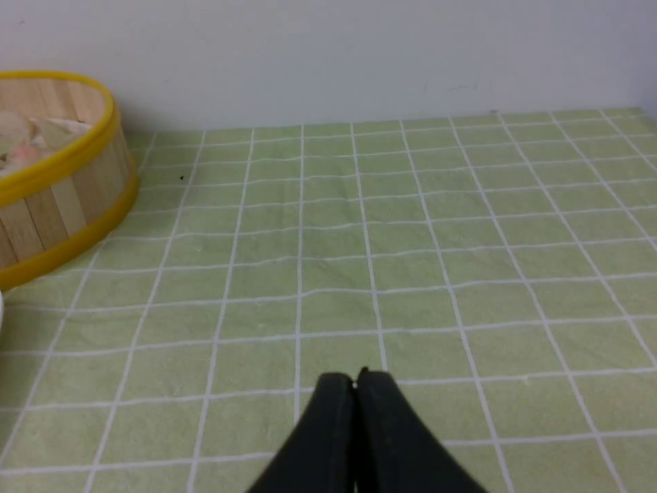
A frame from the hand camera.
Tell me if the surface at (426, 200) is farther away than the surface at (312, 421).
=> Yes
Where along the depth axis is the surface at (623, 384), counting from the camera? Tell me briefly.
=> Depth: 12.5 inches.
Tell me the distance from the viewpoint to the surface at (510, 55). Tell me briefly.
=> Estimated at 22.6 inches.
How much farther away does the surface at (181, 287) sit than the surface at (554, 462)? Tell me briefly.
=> I'd say 4.9 inches.
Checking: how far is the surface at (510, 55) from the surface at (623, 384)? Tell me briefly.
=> roughly 14.0 inches
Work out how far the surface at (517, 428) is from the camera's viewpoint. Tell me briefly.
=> I'd say 11.7 inches.
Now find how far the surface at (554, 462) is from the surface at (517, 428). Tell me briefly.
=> My estimate is 0.9 inches.
